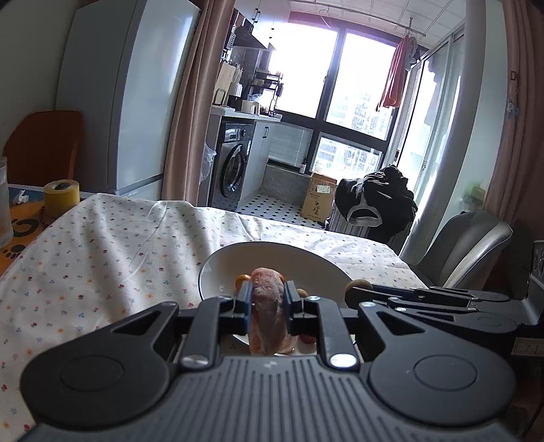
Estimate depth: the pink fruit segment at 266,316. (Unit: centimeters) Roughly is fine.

12 cm

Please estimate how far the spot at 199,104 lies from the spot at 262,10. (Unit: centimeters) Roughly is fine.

132 cm

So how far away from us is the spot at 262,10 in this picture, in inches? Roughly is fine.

60 in

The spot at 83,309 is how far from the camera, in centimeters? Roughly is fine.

21 cm

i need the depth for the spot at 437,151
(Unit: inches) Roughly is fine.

49 in

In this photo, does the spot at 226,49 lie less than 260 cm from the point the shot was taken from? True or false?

true

